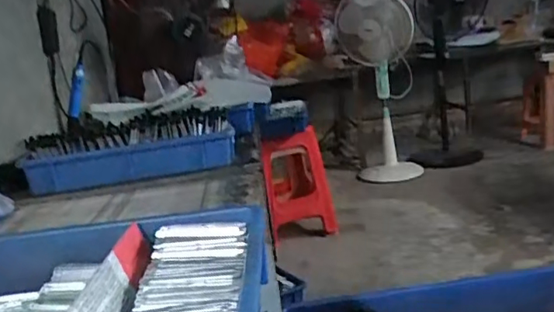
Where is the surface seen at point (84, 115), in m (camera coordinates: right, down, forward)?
(-0.622, -0.131, 1.836)

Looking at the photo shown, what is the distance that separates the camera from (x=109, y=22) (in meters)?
2.136

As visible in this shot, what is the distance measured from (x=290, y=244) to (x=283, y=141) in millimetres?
564

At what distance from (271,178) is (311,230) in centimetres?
35.8

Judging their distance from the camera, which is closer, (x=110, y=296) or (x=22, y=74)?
(x=110, y=296)

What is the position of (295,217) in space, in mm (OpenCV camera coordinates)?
(89, 300, 2764)

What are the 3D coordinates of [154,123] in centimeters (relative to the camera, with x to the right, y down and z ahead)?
(-26.5, -7.0, 123.2)

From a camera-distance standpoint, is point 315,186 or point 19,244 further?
point 315,186

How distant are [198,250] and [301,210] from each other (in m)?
2.200

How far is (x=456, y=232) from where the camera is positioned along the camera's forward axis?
2.476 metres

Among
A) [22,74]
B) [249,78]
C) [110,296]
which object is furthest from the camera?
[249,78]

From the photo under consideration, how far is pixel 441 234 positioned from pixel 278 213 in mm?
755

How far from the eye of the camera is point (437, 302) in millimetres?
686

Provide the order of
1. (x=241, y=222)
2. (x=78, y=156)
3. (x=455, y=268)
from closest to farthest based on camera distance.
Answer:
(x=241, y=222) < (x=78, y=156) < (x=455, y=268)

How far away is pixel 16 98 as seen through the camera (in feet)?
4.915

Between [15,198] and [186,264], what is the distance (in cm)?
72.0

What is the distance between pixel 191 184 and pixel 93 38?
103.8 centimetres

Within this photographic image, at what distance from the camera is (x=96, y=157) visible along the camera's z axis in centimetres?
115.1

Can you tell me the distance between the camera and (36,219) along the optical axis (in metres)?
1.007

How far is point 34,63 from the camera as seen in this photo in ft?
5.394

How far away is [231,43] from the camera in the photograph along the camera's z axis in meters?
2.013

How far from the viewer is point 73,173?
114.8 cm

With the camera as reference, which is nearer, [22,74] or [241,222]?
[241,222]
